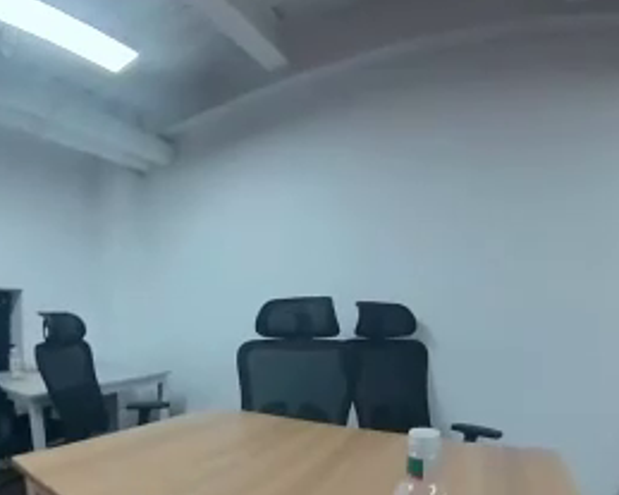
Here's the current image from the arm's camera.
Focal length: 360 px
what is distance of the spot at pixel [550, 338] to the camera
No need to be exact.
125 cm
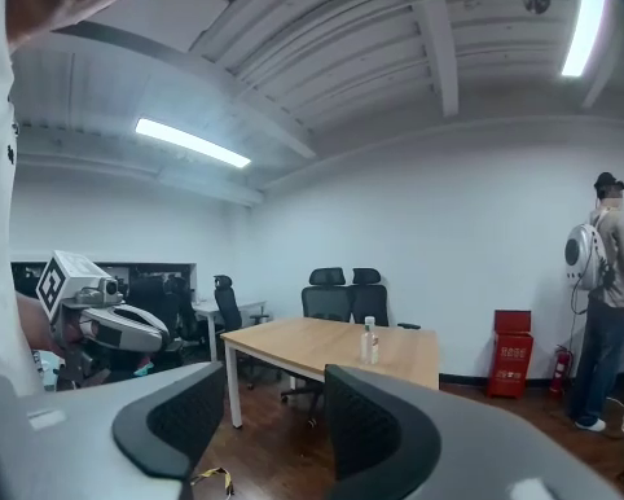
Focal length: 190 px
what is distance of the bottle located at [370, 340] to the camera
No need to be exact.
72 cm
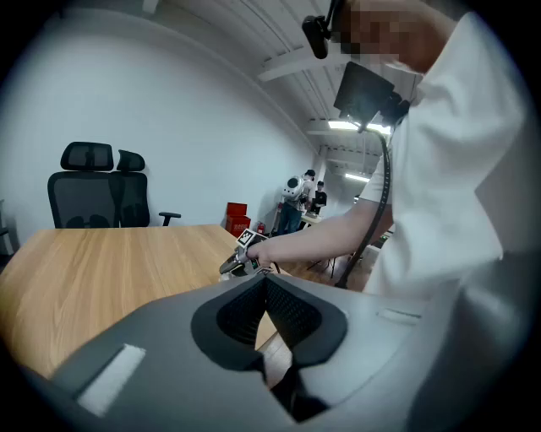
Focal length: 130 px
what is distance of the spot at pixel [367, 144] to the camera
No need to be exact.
206 cm
